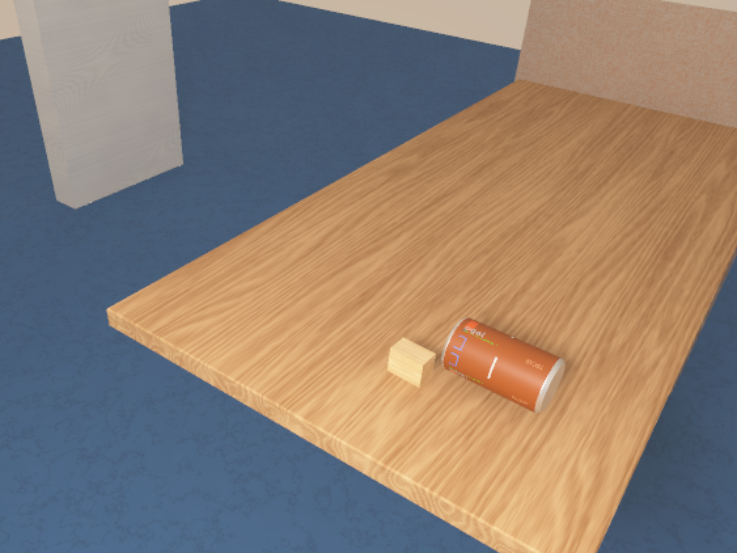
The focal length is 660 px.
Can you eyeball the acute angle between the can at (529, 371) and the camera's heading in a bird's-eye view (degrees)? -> 58 degrees
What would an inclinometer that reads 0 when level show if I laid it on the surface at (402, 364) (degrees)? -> 90 degrees
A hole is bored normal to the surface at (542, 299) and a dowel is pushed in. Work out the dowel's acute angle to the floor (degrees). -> 90 degrees
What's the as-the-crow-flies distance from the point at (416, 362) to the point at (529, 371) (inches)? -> 4.8 inches
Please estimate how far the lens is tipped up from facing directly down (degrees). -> 57 degrees
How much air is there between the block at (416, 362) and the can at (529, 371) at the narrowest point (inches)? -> 0.3 inches
